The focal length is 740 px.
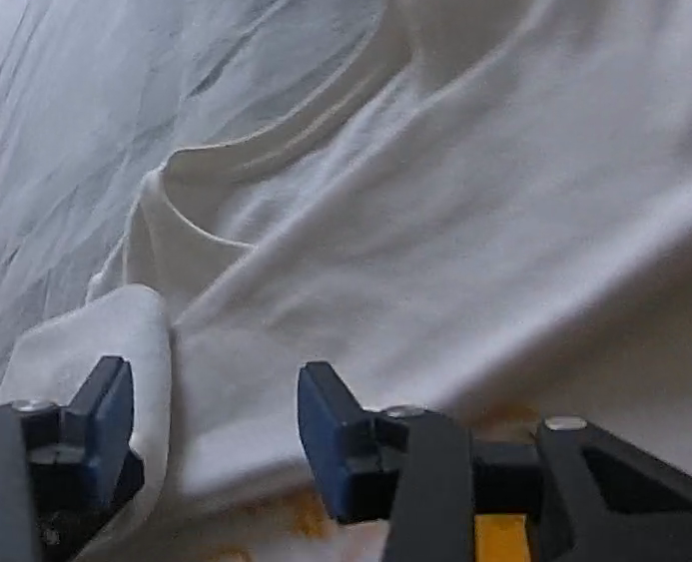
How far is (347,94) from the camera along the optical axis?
0.271m

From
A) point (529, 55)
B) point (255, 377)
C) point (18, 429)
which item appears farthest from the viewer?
point (255, 377)

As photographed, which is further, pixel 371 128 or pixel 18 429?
pixel 371 128

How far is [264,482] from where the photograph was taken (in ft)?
0.702

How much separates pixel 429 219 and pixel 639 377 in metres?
0.081

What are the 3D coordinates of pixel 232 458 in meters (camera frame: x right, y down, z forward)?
(-0.034, 0.056, 0.226)

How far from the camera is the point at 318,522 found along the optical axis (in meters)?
0.204

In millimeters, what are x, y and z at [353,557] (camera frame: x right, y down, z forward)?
(4, 68, 175)

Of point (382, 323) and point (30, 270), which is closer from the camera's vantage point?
point (382, 323)

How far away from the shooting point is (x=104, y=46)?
53.5 centimetres

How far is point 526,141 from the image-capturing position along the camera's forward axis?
0.643 feet

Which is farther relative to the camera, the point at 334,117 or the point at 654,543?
the point at 334,117

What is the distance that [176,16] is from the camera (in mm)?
442

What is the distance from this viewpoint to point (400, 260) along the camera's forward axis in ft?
0.707

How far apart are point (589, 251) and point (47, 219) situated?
402 mm

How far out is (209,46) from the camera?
0.388 metres

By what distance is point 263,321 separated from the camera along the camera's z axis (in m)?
0.247

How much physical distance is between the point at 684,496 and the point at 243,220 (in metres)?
0.235

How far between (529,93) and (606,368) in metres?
0.081

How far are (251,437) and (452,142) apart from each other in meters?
0.108

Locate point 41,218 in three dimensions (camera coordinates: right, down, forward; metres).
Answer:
(-0.210, -0.042, 0.483)

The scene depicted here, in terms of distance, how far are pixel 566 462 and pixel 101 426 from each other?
0.224ft

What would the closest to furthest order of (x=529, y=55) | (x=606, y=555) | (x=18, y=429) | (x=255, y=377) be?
(x=606, y=555) < (x=18, y=429) < (x=529, y=55) < (x=255, y=377)
